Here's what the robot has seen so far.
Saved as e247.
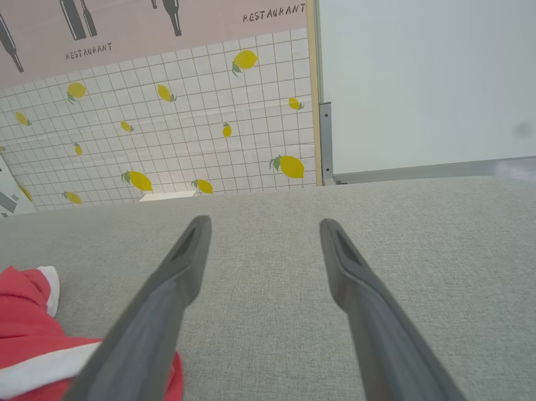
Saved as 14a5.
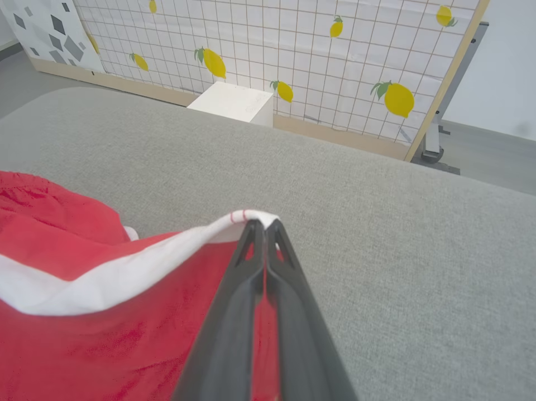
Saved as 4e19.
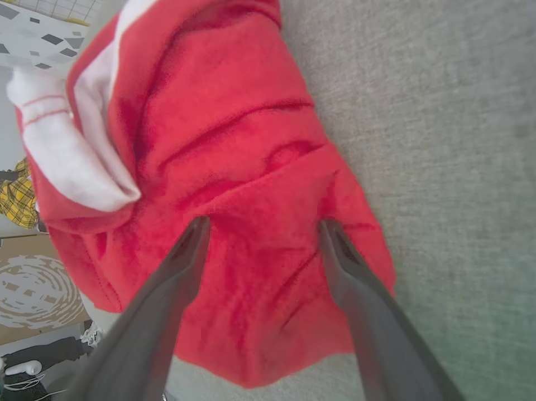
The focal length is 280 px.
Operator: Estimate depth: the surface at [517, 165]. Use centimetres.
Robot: 7.7cm.
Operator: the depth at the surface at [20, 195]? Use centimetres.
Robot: 112.7cm.
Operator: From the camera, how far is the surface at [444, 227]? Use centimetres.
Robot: 9.0cm.
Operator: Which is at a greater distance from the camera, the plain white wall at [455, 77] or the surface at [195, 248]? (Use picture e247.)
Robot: The plain white wall at [455, 77].
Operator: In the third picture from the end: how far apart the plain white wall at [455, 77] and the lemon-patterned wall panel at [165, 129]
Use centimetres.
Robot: 95.5cm.
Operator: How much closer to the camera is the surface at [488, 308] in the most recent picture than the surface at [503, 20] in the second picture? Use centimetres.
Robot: 56.2cm.
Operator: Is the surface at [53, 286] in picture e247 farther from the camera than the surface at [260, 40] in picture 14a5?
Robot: No.
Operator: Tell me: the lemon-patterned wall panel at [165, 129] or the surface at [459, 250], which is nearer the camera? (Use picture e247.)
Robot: The surface at [459, 250].
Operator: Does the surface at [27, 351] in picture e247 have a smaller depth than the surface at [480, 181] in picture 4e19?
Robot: No.
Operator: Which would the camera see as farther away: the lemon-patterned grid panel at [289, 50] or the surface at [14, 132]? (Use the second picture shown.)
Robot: The lemon-patterned grid panel at [289, 50].
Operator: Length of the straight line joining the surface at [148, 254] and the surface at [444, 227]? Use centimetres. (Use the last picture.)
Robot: 12.5cm.
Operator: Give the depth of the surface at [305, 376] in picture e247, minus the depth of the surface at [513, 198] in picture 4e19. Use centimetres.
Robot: 12.0cm.
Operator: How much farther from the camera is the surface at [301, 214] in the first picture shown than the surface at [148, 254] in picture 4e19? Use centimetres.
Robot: 24.9cm.
